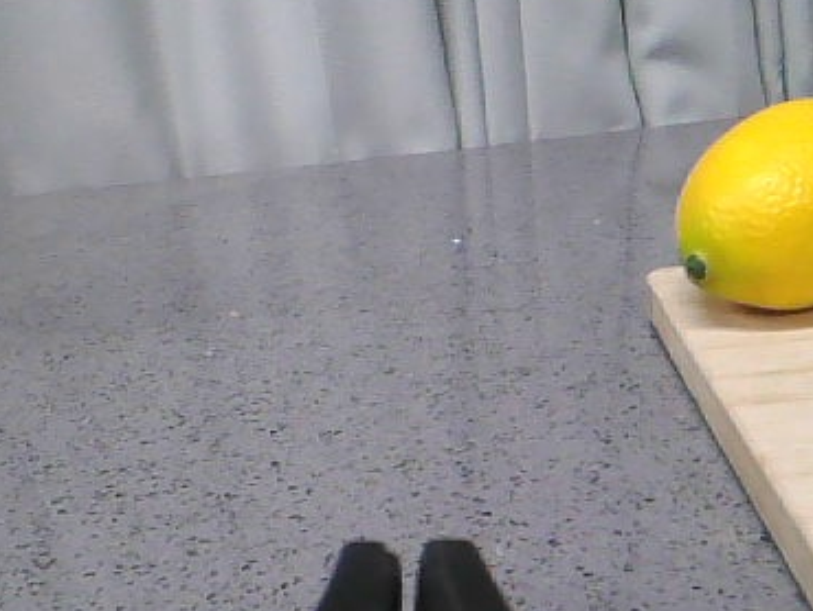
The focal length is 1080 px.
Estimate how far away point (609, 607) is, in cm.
26.4
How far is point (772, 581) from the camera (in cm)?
26.6
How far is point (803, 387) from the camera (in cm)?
31.7
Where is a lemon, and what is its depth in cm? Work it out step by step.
Position in the image: (796, 205)
Edge pixels: (797, 100), (797, 308)
Span in the image = 308 - 100 = 208 px
Physical span ≈ 7.0 cm
Depth = focal length · physical span / span in the image = 1080 · 7.0 / 208 = 36.3 cm
